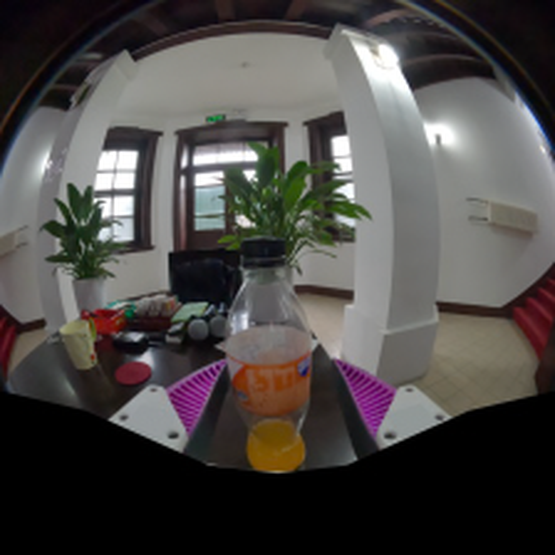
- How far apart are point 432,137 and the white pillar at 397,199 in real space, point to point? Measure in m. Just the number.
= 2.25
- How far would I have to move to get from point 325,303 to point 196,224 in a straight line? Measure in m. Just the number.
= 2.56
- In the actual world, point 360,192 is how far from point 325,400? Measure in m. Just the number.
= 1.30
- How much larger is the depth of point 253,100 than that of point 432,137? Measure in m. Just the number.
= 0.74
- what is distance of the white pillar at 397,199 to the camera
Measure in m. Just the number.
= 0.97
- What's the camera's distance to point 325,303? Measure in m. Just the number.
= 3.11
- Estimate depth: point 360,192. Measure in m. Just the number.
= 1.26
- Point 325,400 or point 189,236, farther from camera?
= point 189,236
